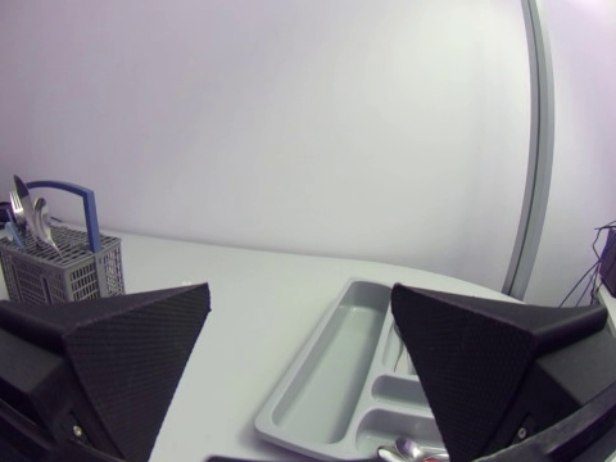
### Estimate the true distance between the organizer near [335, 359] and the basket near [60, 262]. Give it in centimetres.
40.0 cm

### Estimate the true distance between point [395, 103] and point [451, 164]. Give it in centimetres.
24.3 cm

### Estimate the true distance between point [179, 268] and point [340, 213]. Give it in centimetres.
45.1 cm

### Estimate the true distance between point [153, 155] and point [136, 72]. Give it in centimetres.
28.6 cm

### Of point [395, 103] and the organizer near [335, 359], which is a longer way from the camera?
point [395, 103]

